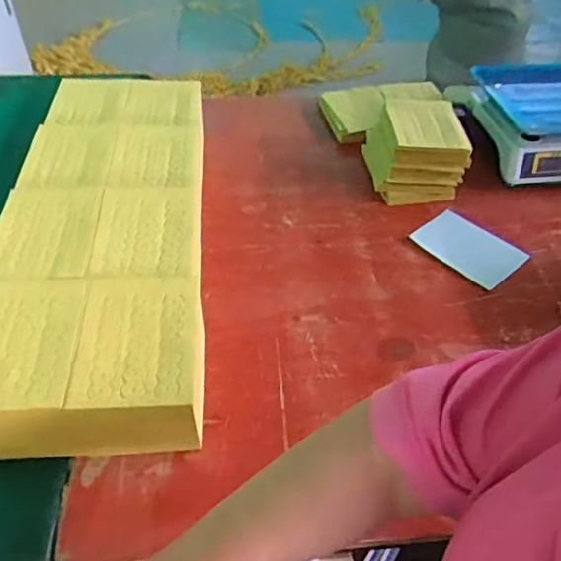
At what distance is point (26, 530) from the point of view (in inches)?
21.37

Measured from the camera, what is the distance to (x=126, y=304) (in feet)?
1.903

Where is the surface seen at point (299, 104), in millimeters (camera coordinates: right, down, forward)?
(39, -354, 1115)

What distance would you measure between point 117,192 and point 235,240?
19.1 centimetres

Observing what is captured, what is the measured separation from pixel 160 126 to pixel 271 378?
417mm

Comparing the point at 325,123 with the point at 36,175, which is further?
the point at 325,123

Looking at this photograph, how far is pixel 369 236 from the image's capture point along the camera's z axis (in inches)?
33.46

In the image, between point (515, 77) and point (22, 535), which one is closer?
point (22, 535)

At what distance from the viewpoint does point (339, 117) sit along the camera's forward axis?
1067 mm

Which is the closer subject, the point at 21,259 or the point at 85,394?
the point at 85,394

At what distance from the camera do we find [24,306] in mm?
575

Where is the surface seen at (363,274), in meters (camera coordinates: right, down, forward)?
(0.118, -0.009, 0.788)

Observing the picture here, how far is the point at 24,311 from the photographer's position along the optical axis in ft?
1.874

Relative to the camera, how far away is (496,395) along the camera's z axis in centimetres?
32.4

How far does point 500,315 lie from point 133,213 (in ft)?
1.609

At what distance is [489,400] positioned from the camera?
12.83 inches

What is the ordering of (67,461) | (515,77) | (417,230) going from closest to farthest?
(67,461) < (417,230) < (515,77)

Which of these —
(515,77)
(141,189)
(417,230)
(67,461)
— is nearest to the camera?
(67,461)

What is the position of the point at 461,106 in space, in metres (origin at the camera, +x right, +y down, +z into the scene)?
(0.353, -0.340, 1.081)

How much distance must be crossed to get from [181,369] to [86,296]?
0.136 meters

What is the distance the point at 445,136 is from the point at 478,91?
0.216 metres

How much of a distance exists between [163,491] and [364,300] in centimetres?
35.3

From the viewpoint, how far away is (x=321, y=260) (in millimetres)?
809
